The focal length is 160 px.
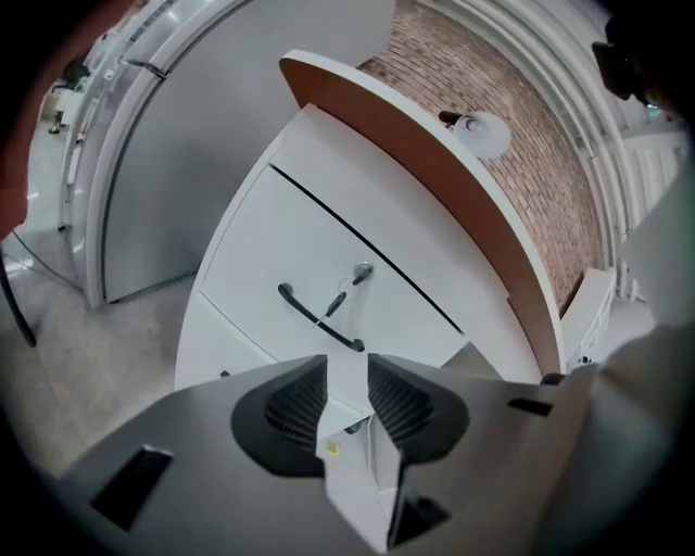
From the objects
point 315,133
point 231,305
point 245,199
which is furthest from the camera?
point 231,305

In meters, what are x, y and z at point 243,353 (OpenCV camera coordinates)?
(-0.152, 0.110, 0.200)

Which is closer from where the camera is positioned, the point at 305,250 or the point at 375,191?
the point at 375,191

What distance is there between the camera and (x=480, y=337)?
0.173m

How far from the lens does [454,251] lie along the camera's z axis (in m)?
0.146

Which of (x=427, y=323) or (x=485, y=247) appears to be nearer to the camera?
(x=485, y=247)

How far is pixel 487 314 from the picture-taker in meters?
0.162

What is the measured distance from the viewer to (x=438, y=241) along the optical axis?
0.478ft

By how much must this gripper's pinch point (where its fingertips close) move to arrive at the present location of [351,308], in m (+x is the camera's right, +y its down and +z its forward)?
(-0.006, -0.020, 0.062)

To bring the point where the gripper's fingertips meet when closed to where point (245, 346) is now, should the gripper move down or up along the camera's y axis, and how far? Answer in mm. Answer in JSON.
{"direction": "down", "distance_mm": 44}

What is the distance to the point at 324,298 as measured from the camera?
0.172 meters

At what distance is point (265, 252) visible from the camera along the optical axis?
16.5 cm

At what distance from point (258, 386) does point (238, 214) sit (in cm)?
17.4

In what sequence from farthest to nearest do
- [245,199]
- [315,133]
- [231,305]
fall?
[231,305], [245,199], [315,133]

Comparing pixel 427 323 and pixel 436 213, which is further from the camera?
pixel 427 323

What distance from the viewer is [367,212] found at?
14.6 centimetres

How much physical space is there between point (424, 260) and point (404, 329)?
0.261 feet

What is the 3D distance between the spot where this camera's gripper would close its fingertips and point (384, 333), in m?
0.075

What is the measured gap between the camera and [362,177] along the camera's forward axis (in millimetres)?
138

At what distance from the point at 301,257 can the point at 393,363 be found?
127 mm

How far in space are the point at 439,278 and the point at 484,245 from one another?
0.186ft

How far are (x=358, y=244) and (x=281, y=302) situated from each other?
108 mm

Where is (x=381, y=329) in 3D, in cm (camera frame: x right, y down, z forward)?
(3.6, 5.8, 17.6)

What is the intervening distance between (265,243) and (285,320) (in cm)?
9.1

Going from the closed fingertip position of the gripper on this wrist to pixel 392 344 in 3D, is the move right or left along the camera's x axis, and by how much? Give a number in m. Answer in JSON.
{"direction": "right", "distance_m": 0.043}

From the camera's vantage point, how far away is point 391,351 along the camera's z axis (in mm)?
182

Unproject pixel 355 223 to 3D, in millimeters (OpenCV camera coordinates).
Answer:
(6, -51, 149)
